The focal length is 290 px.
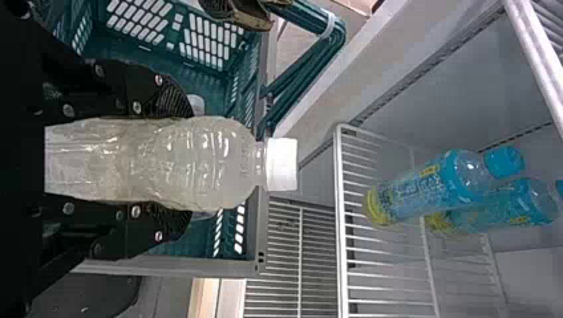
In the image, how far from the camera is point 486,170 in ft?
1.005

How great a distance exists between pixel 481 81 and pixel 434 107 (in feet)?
0.247

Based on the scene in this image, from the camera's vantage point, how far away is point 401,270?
583mm

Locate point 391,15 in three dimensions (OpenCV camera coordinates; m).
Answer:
(0.116, -0.158, 0.317)

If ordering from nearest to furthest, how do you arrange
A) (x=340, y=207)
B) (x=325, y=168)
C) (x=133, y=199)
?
1. (x=133, y=199)
2. (x=340, y=207)
3. (x=325, y=168)

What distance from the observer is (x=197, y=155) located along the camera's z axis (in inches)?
5.74

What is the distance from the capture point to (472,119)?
479 millimetres

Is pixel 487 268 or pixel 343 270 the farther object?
pixel 487 268

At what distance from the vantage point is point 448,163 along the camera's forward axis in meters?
0.326

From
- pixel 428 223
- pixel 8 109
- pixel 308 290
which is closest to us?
pixel 8 109

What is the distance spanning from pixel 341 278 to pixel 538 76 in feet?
1.003

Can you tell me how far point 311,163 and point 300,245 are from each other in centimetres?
36.3

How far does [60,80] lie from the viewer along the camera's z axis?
110 millimetres

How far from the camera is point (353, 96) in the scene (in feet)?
1.443

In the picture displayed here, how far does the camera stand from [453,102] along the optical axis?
0.440 meters

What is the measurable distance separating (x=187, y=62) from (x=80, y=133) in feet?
0.976

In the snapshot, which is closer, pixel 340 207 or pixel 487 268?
pixel 340 207

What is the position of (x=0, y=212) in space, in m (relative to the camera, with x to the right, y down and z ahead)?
(-0.078, 0.015, 0.079)

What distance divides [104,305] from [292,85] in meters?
0.989

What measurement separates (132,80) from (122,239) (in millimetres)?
74

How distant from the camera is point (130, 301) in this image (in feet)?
2.971

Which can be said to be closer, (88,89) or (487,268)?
(88,89)

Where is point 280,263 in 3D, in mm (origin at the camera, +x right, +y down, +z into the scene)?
(-16, 319, 871)
